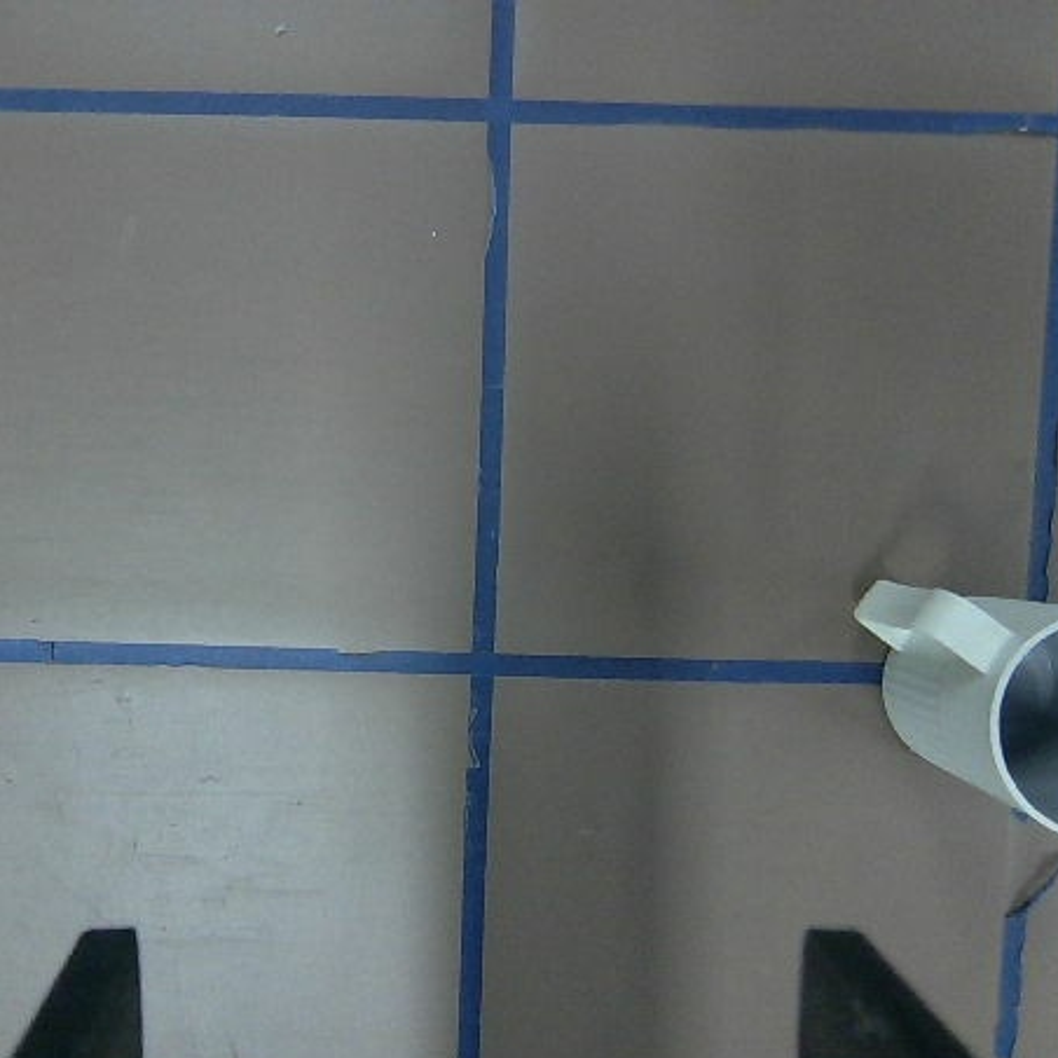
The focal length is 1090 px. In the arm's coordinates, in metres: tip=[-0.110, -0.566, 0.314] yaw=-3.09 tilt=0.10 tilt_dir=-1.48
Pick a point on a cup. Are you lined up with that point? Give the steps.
Cup: pixel (998, 689)
Where the gripper would land: (416, 688)
Offset right in the picture: about 0.201 m
Offset up in the picture: about 0.009 m
Picture right, in the arm's axes = (cos(yaw), sin(yaw)) = (cos(-3.09), sin(-3.09)) = (-0.999, -0.052)
Picture up, in the arm's axes = (-sin(yaw), cos(yaw)) = (0.052, -0.999)
Move = offset right * picture right + offset up * picture up = 0.201 * (-0.999, -0.052) + 0.009 * (0.052, -0.999) = (-0.200, -0.019) m
New position = tip + move = (-0.110, -0.566) + (-0.200, -0.019) = (-0.310, -0.585) m
Distance to move = sqrt((-0.200)^2 + (-0.019)^2) = 0.201 m
Lined up (within 0.02 m)? 0.201 >= 0.02, so no
